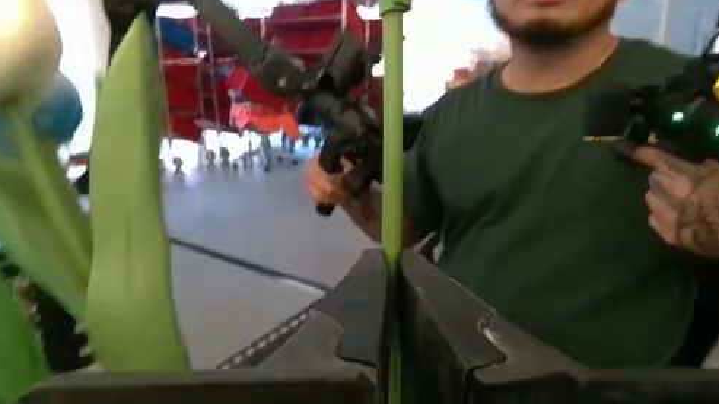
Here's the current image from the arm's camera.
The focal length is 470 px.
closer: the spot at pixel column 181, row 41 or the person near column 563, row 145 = the person near column 563, row 145
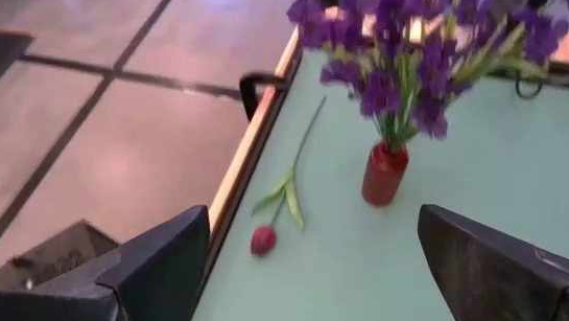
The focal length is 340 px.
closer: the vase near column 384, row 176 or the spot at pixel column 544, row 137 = the vase near column 384, row 176
